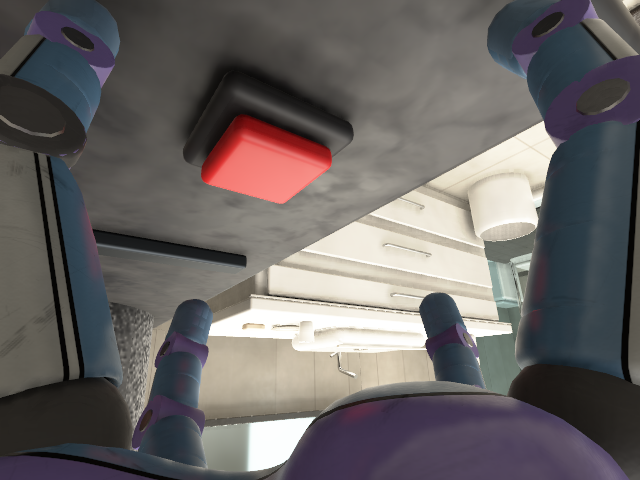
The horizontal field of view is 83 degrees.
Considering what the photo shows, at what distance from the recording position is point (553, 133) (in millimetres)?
76

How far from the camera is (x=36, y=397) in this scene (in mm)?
48

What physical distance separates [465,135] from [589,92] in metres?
0.140

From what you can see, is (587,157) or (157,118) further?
(157,118)

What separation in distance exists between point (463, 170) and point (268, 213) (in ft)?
6.489

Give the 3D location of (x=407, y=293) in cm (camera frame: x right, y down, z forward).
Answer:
(42.7, 26.1, 177.3)

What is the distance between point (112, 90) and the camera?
170 mm

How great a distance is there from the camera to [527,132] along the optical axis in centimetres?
173.7

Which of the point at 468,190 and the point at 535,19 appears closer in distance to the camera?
the point at 535,19

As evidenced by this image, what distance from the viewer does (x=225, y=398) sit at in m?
2.111

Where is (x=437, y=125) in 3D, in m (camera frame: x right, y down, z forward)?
(0.065, -0.063, 0.199)

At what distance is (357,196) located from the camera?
276 millimetres

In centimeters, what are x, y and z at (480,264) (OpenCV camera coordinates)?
(98.9, 15.1, 223.8)

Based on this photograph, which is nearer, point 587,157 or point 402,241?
point 587,157

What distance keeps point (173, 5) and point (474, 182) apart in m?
2.283

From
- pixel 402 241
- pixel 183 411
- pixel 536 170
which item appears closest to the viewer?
pixel 183 411

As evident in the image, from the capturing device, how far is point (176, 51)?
15.1 cm

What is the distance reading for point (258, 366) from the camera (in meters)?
2.283

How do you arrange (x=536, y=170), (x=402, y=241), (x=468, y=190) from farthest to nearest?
(x=468, y=190) → (x=536, y=170) → (x=402, y=241)

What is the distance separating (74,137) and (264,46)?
9.7 centimetres

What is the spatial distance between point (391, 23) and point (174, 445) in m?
0.179

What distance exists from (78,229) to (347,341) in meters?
1.680

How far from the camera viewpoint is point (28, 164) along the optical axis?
0.065 metres
